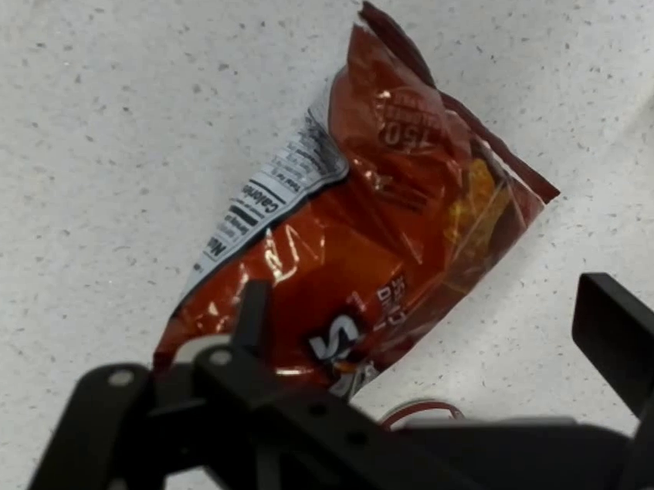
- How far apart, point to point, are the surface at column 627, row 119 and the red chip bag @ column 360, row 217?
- ~15.3 cm.
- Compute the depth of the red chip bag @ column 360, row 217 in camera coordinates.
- ~14.8 cm.
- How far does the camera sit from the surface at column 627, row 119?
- ~23.6 cm.
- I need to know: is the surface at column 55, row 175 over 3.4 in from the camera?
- Yes.
